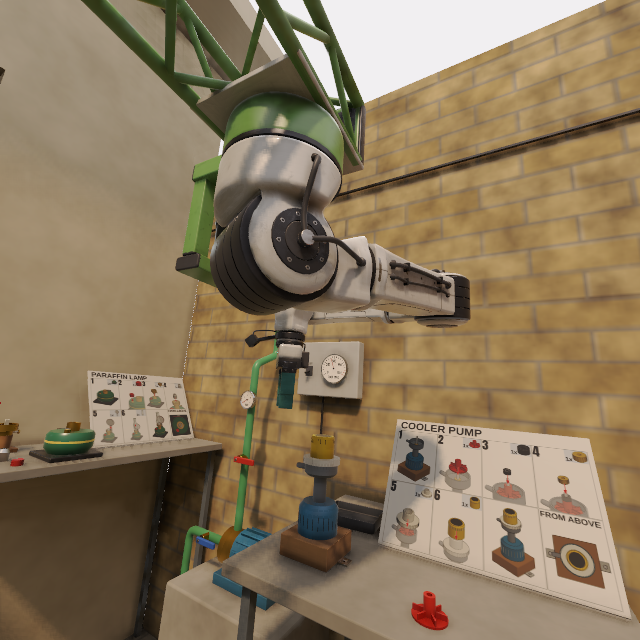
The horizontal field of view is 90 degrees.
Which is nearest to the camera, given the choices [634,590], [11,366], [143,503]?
[634,590]

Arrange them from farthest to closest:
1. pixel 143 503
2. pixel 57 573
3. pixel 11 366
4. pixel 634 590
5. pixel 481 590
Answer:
pixel 143 503
pixel 57 573
pixel 11 366
pixel 634 590
pixel 481 590

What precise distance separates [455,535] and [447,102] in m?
1.421

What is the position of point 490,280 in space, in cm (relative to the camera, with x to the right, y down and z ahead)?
(53.9, -12.5, 100.2)

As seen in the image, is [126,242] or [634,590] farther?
[126,242]

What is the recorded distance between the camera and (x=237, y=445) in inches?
53.48

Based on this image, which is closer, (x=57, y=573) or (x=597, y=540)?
(x=597, y=540)

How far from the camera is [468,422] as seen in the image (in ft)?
3.098

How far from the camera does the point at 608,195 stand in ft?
2.943

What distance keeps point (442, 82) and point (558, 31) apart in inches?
14.62

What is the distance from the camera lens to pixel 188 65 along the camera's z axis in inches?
69.85

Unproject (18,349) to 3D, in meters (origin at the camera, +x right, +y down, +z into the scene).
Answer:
(-1.037, 0.102, 1.090)

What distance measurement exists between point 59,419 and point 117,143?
1.184 metres

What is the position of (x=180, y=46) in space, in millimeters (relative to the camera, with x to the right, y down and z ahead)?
(-764, -1497, 1735)

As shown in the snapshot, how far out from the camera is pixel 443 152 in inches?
46.59

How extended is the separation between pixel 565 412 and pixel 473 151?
2.943 feet

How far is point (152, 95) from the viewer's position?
1.575 meters

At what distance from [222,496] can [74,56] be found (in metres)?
1.908

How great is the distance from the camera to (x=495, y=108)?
44.13 inches

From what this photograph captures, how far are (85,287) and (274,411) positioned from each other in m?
0.912

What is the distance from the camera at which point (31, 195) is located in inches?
45.03

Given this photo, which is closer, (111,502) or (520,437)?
(520,437)

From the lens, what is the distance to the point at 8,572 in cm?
103.9
